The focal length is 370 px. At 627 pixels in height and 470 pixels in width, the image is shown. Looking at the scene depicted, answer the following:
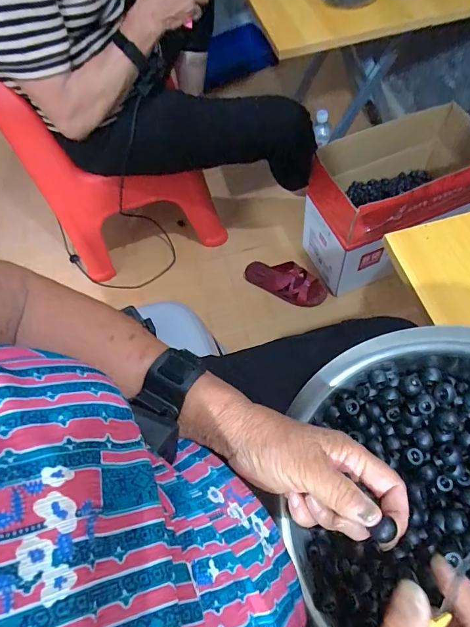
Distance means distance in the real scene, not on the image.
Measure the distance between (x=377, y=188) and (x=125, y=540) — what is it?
3.187 ft

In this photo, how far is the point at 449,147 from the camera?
3.010ft

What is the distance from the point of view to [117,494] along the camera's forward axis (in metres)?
0.177

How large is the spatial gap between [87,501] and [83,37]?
2.453ft

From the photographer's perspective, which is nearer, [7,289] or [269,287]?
[7,289]

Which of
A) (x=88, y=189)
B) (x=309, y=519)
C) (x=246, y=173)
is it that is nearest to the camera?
(x=309, y=519)

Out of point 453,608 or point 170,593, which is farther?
point 453,608

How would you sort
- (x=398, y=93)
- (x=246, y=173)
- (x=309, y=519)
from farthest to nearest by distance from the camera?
(x=398, y=93) > (x=246, y=173) > (x=309, y=519)

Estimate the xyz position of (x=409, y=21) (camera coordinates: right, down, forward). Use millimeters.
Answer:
(326, -538, 693)

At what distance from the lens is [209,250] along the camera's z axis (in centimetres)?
110.8

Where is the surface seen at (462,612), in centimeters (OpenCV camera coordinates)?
(12.7, 16.6, 18.5)

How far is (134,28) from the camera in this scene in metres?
0.636

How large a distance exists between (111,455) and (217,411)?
99mm

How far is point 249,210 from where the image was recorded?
1.145m

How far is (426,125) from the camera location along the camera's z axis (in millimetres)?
882

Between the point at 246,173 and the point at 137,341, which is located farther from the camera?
the point at 246,173

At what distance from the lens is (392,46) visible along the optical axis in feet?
2.864

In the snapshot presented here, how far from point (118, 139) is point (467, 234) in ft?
2.180

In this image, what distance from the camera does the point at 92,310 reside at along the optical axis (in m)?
0.298

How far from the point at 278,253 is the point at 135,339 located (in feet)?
2.856

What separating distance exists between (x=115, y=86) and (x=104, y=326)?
54.2cm

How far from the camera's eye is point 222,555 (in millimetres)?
205

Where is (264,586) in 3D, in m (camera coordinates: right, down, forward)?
(0.019, 0.170, 0.216)
